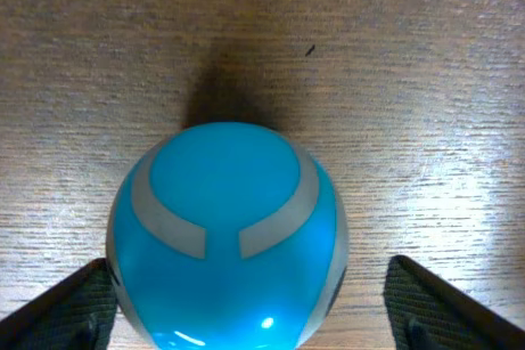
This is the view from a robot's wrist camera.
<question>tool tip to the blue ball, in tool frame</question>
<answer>0.2 inches to the left / 0.9 inches up / 0.4 inches back.</answer>
